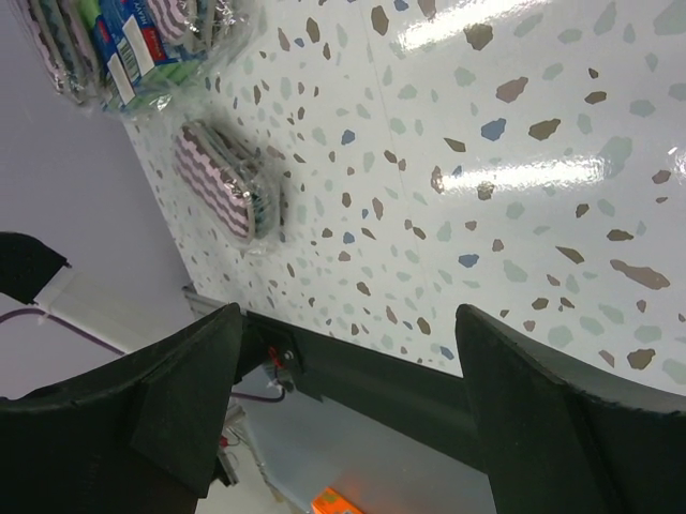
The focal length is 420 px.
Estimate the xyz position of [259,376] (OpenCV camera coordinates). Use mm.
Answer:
(-167, 206, 769)

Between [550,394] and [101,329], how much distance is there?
540mm

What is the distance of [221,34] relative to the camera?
0.393m

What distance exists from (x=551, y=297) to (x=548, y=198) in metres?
0.072

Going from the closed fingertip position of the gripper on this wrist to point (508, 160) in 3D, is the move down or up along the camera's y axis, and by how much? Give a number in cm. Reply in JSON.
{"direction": "up", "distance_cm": 8.5}

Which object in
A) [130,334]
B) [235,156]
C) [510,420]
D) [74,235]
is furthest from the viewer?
[74,235]

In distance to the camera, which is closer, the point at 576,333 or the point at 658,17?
the point at 658,17

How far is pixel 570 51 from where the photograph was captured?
0.222 metres

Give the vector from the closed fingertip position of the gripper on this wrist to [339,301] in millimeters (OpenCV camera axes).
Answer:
(-13, 26, 337)

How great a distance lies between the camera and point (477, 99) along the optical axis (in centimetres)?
26.9

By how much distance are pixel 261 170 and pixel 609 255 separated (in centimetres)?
32.7

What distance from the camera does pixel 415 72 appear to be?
0.291 m

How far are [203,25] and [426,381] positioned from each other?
401 millimetres

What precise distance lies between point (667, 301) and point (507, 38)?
0.584 ft

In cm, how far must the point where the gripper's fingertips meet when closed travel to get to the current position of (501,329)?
5.4

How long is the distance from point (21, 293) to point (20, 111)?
41.1 centimetres

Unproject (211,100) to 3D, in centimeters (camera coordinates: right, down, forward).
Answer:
(-16.4, -19.2, 49.1)

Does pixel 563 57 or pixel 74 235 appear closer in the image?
pixel 563 57

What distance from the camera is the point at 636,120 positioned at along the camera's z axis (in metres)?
0.215

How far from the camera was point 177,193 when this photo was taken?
68.9cm

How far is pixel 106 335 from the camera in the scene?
503 millimetres

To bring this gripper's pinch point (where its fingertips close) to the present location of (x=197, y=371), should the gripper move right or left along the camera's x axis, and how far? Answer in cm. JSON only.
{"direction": "left", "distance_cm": 3.7}

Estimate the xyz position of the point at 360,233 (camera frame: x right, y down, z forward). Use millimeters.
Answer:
(9, -28, 407)

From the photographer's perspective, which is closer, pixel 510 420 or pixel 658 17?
pixel 510 420

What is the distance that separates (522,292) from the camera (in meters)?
0.308

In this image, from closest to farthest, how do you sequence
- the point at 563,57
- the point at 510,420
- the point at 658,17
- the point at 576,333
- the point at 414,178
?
the point at 510,420, the point at 658,17, the point at 563,57, the point at 576,333, the point at 414,178

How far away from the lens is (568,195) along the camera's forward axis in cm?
25.4
